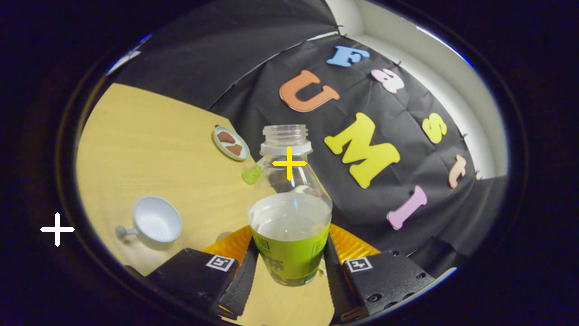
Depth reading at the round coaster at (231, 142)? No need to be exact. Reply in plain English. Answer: Maybe 60 cm.
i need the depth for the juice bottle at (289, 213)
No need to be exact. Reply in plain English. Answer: Roughly 9 cm.
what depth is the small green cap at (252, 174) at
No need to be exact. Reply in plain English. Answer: Estimated at 54 cm.
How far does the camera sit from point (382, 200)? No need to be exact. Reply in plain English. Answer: About 63 cm.
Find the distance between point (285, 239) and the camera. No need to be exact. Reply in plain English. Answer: 9 cm from the camera.
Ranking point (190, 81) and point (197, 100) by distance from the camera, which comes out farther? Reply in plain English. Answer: Probably point (197, 100).
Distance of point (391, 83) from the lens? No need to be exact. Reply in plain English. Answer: Estimated at 62 cm.
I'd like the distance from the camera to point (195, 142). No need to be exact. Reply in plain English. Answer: Close to 44 cm.
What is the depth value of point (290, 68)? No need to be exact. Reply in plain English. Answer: Around 77 cm.
